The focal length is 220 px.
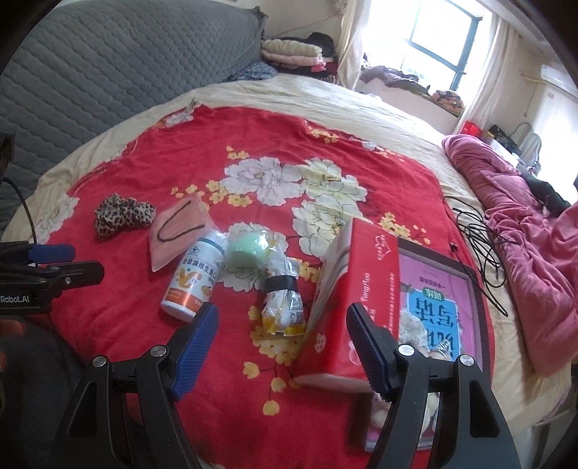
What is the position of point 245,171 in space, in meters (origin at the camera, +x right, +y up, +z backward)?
(-0.077, 0.150, -0.421)

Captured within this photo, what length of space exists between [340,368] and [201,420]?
0.145 metres

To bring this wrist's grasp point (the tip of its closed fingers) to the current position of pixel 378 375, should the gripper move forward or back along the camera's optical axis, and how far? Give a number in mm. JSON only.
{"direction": "back", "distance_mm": 60}

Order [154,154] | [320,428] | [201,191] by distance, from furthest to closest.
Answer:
[154,154]
[201,191]
[320,428]

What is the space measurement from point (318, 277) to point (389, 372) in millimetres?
227

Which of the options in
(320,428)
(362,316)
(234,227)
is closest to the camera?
(362,316)

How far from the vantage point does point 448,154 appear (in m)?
0.811

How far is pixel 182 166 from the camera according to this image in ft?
1.315

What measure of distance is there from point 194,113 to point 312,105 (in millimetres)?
515

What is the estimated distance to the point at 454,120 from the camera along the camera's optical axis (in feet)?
6.294

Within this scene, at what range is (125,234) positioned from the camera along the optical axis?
0.896 feet

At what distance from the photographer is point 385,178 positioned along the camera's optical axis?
50.4 cm

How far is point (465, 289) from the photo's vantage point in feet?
1.033

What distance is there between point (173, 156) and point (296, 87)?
3.257ft

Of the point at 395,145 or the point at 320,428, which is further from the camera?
the point at 395,145

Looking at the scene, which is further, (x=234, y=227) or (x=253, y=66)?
(x=253, y=66)

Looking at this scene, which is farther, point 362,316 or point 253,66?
point 253,66

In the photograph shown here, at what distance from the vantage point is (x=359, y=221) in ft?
0.812

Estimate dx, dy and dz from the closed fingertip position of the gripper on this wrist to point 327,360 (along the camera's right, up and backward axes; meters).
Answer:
(0.032, -0.051, -0.025)

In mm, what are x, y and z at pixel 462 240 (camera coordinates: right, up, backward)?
(431, 15, -413)

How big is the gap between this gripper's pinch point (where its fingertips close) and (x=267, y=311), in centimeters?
9.4

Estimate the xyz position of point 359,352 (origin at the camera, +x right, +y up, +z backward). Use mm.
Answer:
(35, -50, -93)

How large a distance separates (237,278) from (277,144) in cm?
37.9

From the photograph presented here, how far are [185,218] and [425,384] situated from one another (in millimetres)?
287

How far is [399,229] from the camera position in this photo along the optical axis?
390 millimetres

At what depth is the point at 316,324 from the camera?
202mm

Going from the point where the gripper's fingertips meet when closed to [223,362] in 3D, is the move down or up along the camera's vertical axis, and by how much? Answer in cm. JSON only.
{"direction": "down", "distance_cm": 8.2}
